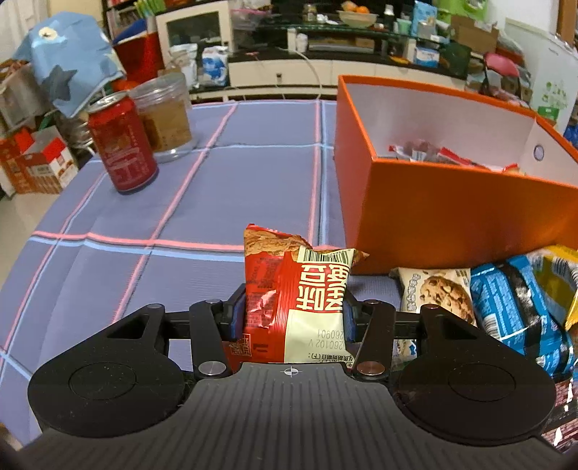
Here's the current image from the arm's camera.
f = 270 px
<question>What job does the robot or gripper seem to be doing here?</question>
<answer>It seems to be moving snack packets, perhaps into or out of the orange box.</answer>
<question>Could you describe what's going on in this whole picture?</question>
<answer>A black gripper is holding a shiny orange-red packet above a table covered with a striped blue-grey cloth. An orange box with a white inside stands on the table, with several colourful packets beside it. A red can and a clear jar are at the left, and shelves full of household items are in the background.</answer>
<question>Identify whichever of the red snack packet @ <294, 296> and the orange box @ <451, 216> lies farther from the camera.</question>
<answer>The orange box.</answer>
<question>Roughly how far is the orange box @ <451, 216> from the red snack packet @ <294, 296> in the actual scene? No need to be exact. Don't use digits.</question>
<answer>One hundred seven millimetres.</answer>
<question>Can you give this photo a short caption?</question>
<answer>Gripper holding a shiny snack packet</answer>
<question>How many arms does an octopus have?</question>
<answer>An octopus has eight arms.</answer>
